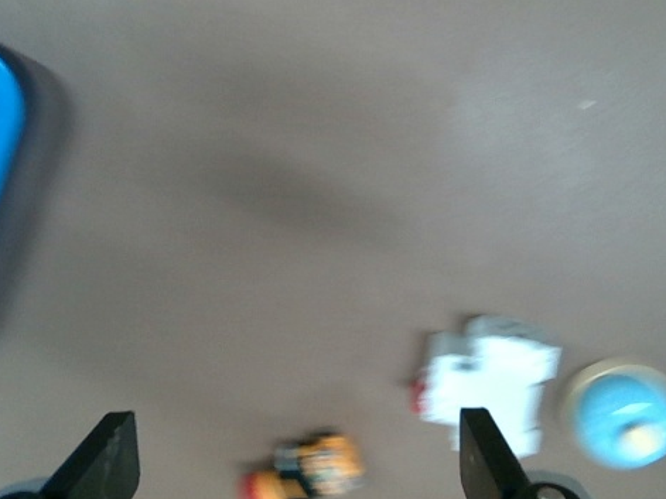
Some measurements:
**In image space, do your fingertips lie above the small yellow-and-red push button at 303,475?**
Yes.

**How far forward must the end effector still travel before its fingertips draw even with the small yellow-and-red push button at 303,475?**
Approx. 0.186 metres.

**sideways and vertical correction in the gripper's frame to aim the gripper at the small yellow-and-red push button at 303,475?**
0.008 metres left / 0.134 metres down.

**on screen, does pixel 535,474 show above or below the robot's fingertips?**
Below.

